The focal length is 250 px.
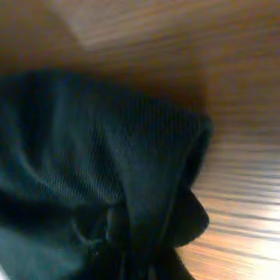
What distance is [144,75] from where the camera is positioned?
0.251 ft

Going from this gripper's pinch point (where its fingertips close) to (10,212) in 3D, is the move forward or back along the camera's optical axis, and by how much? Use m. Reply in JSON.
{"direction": "forward", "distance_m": 0.037}

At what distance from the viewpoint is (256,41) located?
59mm

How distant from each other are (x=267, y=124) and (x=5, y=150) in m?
0.10

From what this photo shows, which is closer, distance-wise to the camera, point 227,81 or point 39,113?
point 227,81

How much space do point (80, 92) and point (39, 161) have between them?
3.8 centimetres

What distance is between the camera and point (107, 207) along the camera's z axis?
0.328 ft

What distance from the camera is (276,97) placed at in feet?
0.21

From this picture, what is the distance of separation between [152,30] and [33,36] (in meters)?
0.05

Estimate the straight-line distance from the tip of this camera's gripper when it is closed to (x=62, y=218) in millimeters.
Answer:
41

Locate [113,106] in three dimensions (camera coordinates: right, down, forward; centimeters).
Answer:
(-0.9, -1.1, 8.2)

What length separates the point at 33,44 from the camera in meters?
0.09

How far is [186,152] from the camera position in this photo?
7.7 centimetres

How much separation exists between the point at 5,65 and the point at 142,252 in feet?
0.29

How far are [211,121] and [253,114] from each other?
11 millimetres

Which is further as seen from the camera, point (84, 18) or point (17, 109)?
point (17, 109)

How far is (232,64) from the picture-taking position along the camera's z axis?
64 millimetres

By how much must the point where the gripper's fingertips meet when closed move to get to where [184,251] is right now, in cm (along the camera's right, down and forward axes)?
(2.1, 1.3, 1.3)

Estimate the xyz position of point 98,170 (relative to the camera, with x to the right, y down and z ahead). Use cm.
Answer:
(-1.5, 1.1, 9.3)

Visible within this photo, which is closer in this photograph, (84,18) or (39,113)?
(84,18)

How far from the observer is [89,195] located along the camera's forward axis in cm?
10.2

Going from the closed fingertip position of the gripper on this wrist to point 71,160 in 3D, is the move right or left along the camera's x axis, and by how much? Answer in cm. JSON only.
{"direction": "left", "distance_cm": 2.5}

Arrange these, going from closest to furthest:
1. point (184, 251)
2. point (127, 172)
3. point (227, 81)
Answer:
point (227, 81) → point (127, 172) → point (184, 251)

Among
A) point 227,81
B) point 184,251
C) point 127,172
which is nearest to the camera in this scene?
point 227,81

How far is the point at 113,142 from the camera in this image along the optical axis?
86mm

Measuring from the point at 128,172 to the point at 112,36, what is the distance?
0.04 metres

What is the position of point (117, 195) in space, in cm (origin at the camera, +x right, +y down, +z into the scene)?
(-0.9, 2.1, 9.4)
